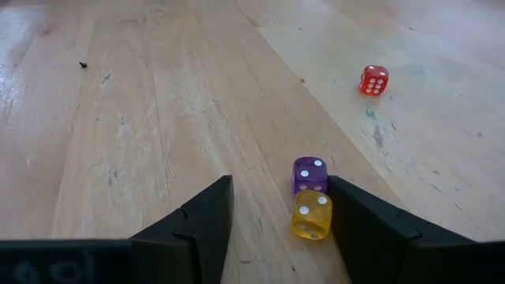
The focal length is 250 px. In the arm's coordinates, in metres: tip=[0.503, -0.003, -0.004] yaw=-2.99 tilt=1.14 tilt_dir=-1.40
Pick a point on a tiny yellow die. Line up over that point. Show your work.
Tiny yellow die: at (312, 214)
Spot straight below the gripper: (278, 188)
Gap right in the image ~ 0.010 m
Gap up in the image ~ -0.019 m
Image right, in the arm's axes = (cos(yaw), sin(yaw)) = (cos(-2.99), sin(-2.99)) = (-0.989, -0.151)
Image up, in the arm's axes = (-sin(yaw), cos(yaw)) = (0.151, -0.989)
Move = gap right * image right + gap up * image up = 0.010 * (-0.989, -0.151) + (-0.019) * (0.151, -0.989) = (-0.013, 0.017) m
New position = tip + move = (0.503, -0.003) + (-0.013, 0.017) = (0.490, 0.014) m
Distance to move = sqrt((-0.013)**2 + 0.017**2) = 0.021 m
Already lined up (within 0.02 m)? 0.021 >= 0.02, so no
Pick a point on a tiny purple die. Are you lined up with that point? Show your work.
Tiny purple die: at (310, 173)
Spot straight below the gripper: (278, 188)
Gap right in the image ~ 0.012 m
Gap up in the image ~ -0.001 m
Image right, in the arm's axes = (cos(yaw), sin(yaw)) = (cos(-2.99), sin(-2.99)) = (-0.989, -0.151)
Image up, in the arm's axes = (-sin(yaw), cos(yaw)) = (0.151, -0.989)
Move = gap right * image right + gap up * image up = 0.012 * (-0.989, -0.151) + (-0.001) * (0.151, -0.989) = (-0.012, -0.001) m
New position = tip + move = (0.503, -0.003) + (-0.012, -0.001) = (0.491, -0.004) m
Distance to move = sqrt((-0.012)**2 + (-0.001)**2) = 0.012 m
Lined up (within 0.02 m)? 0.012 < 0.02, so yes
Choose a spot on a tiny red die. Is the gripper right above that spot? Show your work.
Tiny red die: at (373, 80)
Spot straight below the gripper: (278, 188)
Gap right in the image ~ 0.061 m
Gap up in the image ~ 0.069 m
Image right, in the arm's axes = (cos(yaw), sin(yaw)) = (cos(-2.99), sin(-2.99)) = (-0.989, -0.151)
Image up, in the arm's axes = (-sin(yaw), cos(yaw)) = (0.151, -0.989)
Move = gap right * image right + gap up * image up = 0.061 * (-0.989, -0.151) + 0.069 * (0.151, -0.989) = (-0.050, -0.077) m
New position = tip + move = (0.503, -0.003) + (-0.050, -0.077) = (0.453, -0.080) m
Distance to move = sqrt((-0.050)**2 + (-0.077)**2) = 0.092 m
Lined up (within 0.02 m)? 0.092 >= 0.02, so no
